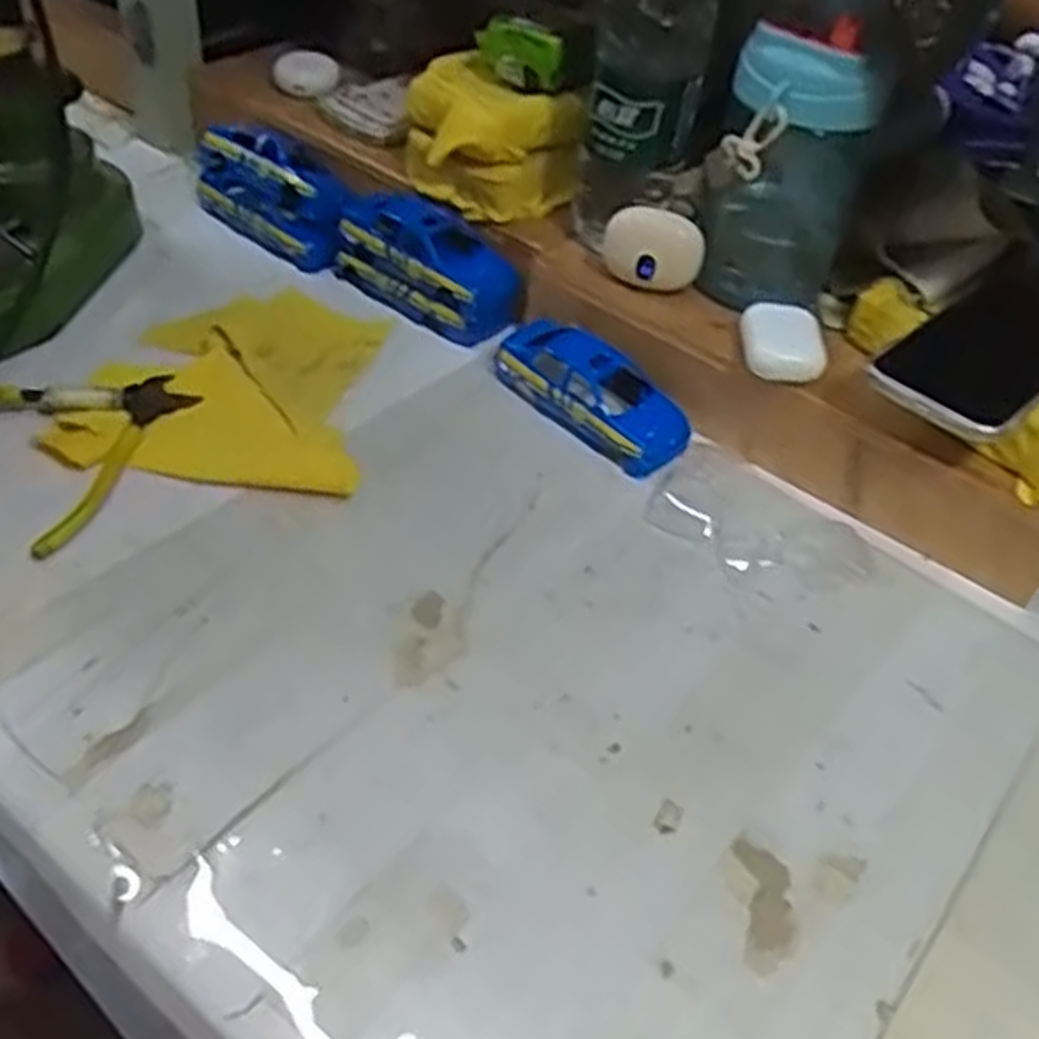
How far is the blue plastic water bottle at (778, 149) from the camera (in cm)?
60.5
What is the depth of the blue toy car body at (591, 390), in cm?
63.5
